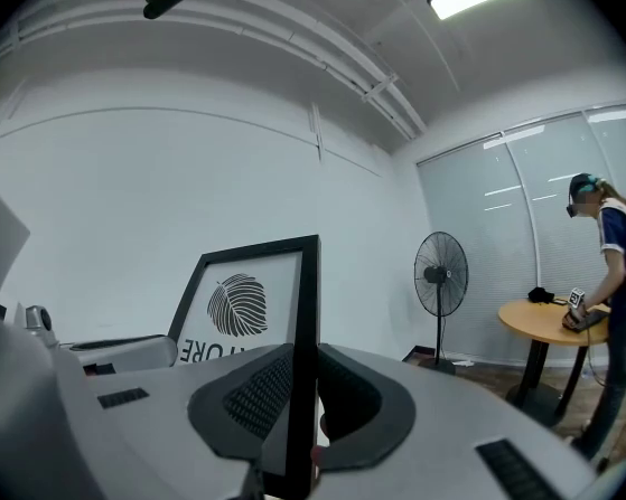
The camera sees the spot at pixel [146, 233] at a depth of 53.2 cm.
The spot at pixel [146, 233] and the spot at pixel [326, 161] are 123.2 cm apart.
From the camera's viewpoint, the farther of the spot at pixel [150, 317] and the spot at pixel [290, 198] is the spot at pixel [290, 198].
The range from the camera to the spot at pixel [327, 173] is 122.1 cm.
